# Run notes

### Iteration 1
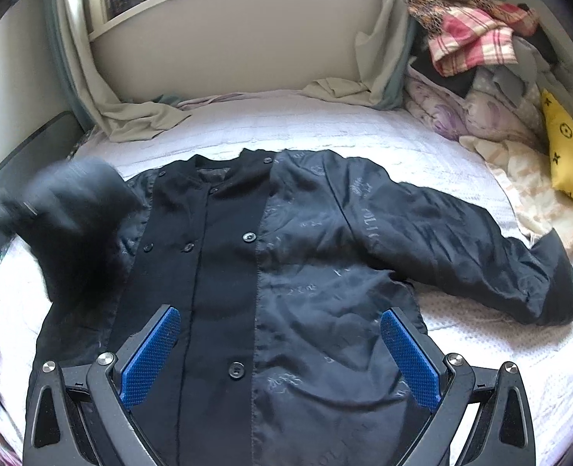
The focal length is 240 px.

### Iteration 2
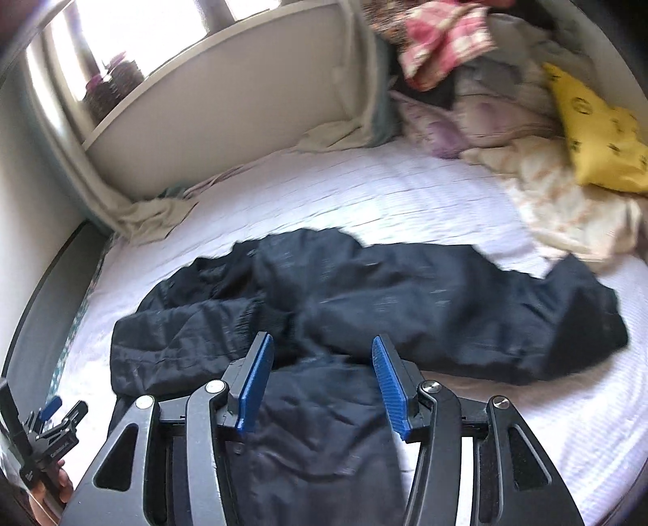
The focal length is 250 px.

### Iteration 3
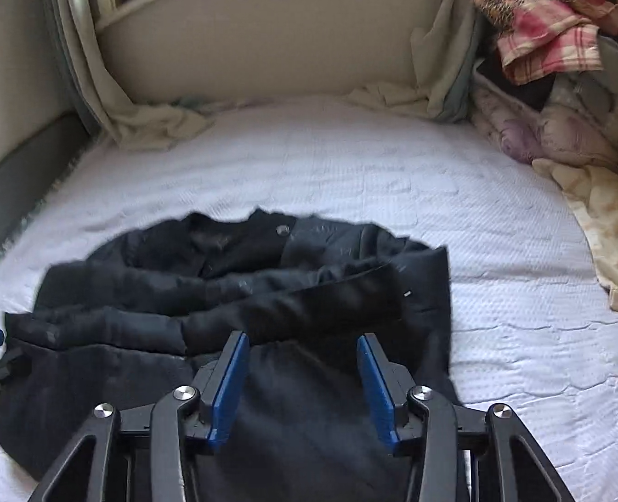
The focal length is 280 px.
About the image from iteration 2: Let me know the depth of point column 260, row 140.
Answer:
30.7 inches.
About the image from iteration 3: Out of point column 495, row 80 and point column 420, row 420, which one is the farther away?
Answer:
Point column 495, row 80 is deeper.
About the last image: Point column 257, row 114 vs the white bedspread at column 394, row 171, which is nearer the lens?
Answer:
The white bedspread at column 394, row 171 is the nearer one.
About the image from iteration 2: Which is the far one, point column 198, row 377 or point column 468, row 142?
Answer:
It's point column 468, row 142.
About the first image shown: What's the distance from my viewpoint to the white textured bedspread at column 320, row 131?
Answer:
It's 20.0 inches away.
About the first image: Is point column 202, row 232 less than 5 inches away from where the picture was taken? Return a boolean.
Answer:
false
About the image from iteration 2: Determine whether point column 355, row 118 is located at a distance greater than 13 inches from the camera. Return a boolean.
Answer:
true
